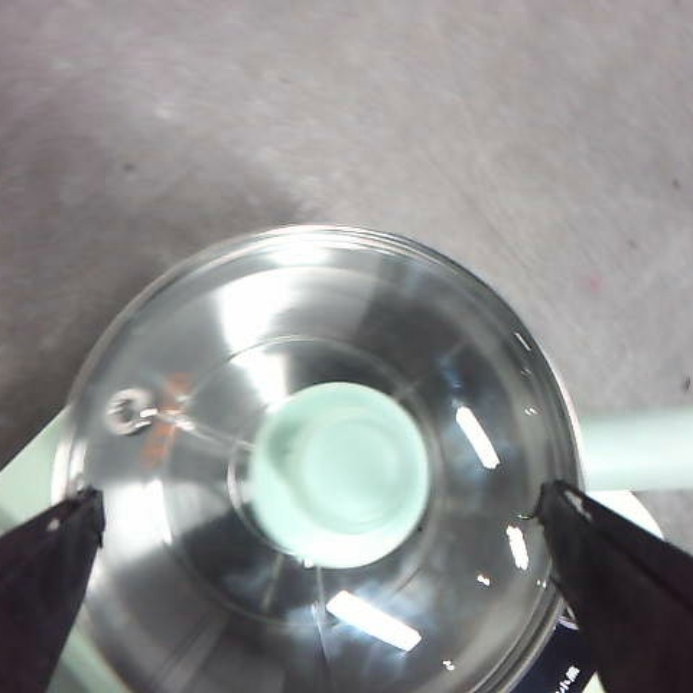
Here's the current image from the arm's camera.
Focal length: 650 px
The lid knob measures 5 cm across.
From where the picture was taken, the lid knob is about 15 cm away.
